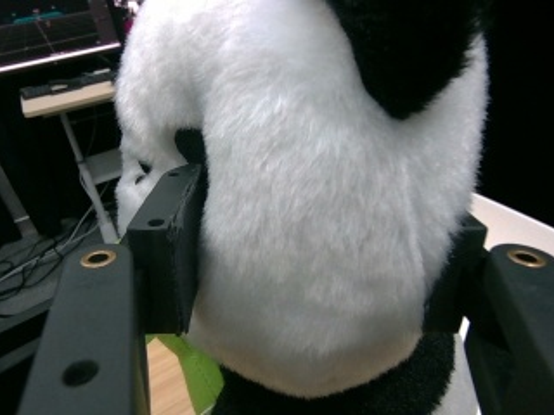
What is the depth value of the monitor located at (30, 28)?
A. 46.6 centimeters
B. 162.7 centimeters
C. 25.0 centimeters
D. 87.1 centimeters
B
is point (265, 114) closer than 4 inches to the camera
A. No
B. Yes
B
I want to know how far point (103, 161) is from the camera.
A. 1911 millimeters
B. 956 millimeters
A
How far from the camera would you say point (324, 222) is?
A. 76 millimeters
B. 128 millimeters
A
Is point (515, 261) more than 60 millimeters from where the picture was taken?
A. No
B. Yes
B
